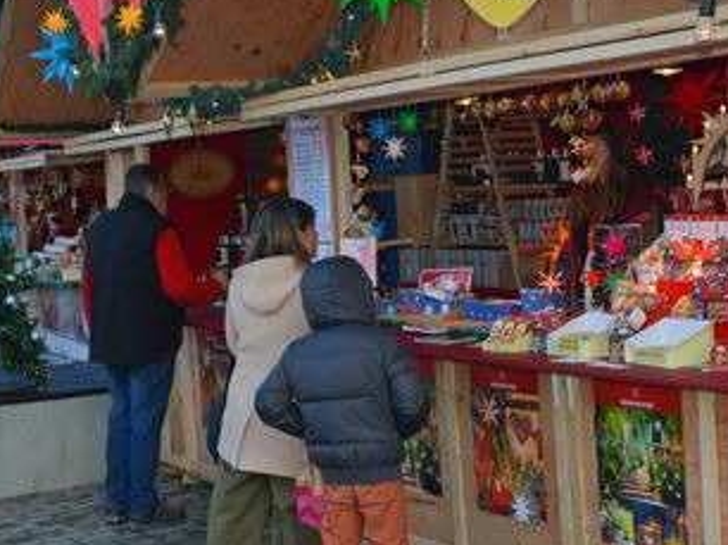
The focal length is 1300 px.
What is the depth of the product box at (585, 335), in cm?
523.4
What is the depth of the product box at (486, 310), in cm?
649.0
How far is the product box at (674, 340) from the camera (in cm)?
483.2
